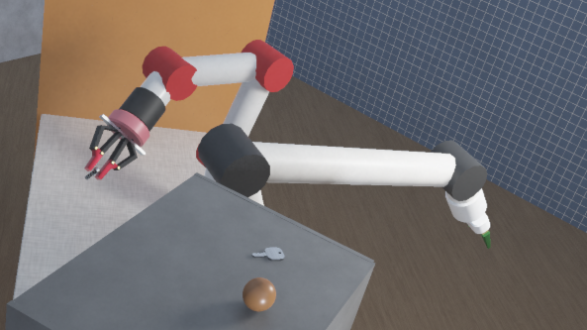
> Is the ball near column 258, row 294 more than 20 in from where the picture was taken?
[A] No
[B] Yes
B
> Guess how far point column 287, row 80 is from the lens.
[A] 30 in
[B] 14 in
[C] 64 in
C
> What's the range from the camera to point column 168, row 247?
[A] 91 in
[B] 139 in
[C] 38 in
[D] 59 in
C
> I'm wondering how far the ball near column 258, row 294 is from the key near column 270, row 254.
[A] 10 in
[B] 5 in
B
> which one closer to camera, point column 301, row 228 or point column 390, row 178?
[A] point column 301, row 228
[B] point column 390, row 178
A
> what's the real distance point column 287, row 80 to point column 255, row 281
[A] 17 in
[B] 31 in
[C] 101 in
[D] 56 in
B
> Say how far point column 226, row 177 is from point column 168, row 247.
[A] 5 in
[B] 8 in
B
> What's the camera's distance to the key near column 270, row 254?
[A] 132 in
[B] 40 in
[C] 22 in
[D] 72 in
B
